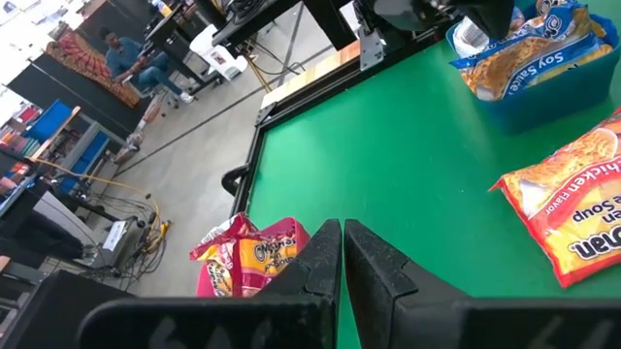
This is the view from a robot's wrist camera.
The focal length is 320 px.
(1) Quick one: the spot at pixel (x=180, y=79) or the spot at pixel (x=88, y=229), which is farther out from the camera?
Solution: the spot at pixel (x=180, y=79)
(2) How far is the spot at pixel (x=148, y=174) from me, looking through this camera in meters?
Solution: roughly 3.95 metres
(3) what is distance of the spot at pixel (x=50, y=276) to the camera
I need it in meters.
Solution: roughly 2.05 metres
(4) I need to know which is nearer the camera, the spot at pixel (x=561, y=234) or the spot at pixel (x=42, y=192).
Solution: the spot at pixel (x=561, y=234)
